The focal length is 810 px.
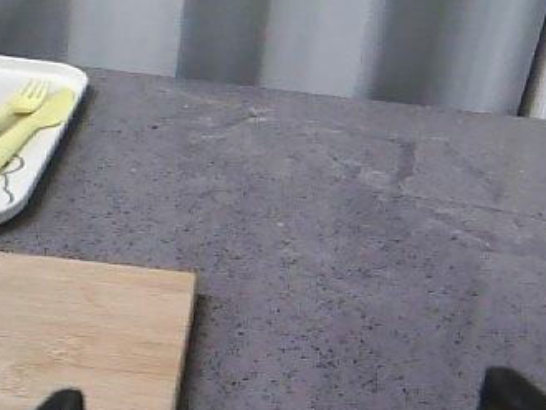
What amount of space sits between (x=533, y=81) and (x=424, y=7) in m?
0.127

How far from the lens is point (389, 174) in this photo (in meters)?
0.615

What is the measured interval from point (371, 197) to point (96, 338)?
25.8 centimetres

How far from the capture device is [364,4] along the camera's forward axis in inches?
28.86

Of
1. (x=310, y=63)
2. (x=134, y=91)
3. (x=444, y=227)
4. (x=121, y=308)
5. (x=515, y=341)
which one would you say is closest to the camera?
(x=121, y=308)

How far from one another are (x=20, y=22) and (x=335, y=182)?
1.197 feet

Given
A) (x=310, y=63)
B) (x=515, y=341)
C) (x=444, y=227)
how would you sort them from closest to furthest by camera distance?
(x=515, y=341) → (x=444, y=227) → (x=310, y=63)

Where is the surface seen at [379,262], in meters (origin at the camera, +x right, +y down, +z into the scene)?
(0.066, 0.035, 0.505)

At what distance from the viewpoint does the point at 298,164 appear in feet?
2.014

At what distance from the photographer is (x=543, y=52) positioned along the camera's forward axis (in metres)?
0.751

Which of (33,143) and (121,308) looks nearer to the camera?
(121,308)

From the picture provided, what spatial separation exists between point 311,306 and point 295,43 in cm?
36.2

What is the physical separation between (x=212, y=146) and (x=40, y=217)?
0.162 m

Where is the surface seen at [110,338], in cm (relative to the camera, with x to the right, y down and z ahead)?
(-7.7, 6.3, 38.4)

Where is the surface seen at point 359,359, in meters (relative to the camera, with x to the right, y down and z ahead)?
(0.045, 0.080, 0.418)

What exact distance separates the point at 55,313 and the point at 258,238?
0.507 feet

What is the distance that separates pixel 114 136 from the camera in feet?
2.021

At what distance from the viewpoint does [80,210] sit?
516 mm

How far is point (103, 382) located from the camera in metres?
0.357

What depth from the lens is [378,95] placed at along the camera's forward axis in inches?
30.22

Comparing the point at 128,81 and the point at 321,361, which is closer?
the point at 321,361

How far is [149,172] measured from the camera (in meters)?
0.572

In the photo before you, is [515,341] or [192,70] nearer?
[515,341]
